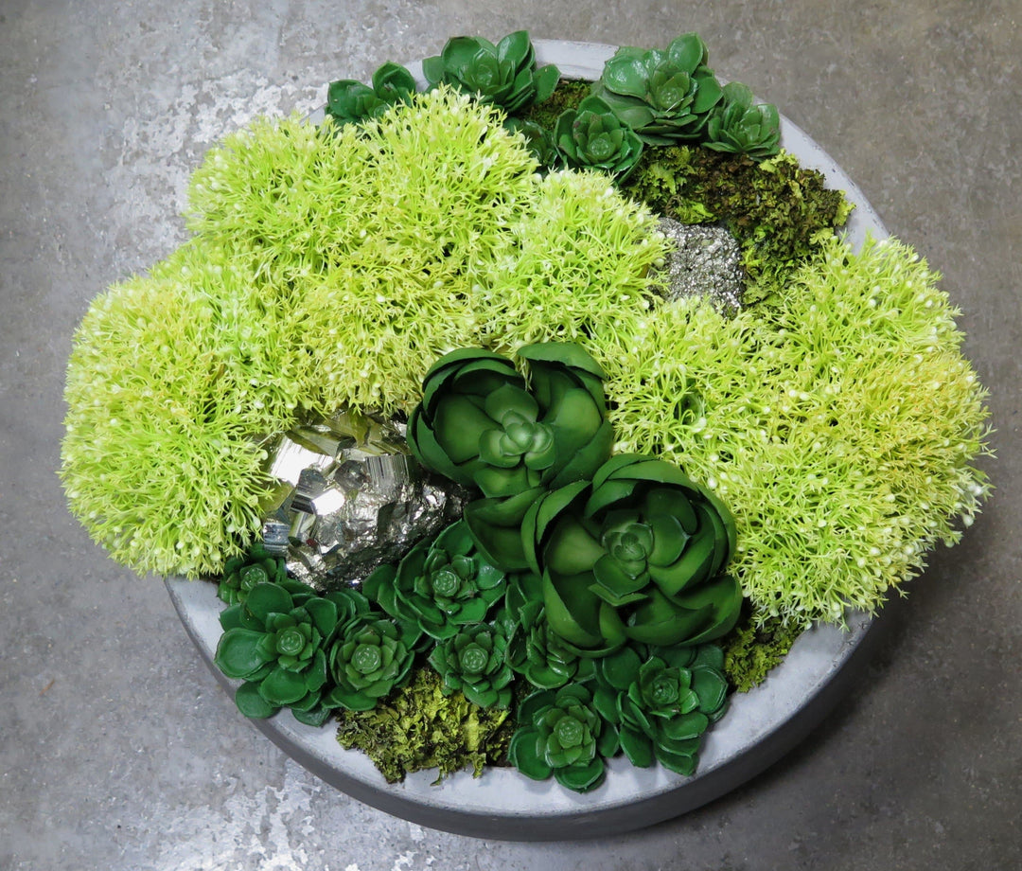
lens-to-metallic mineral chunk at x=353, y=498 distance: 768 mm
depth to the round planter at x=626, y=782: 771 mm
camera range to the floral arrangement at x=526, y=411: 740 mm
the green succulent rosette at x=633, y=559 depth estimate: 720 mm
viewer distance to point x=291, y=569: 797 mm
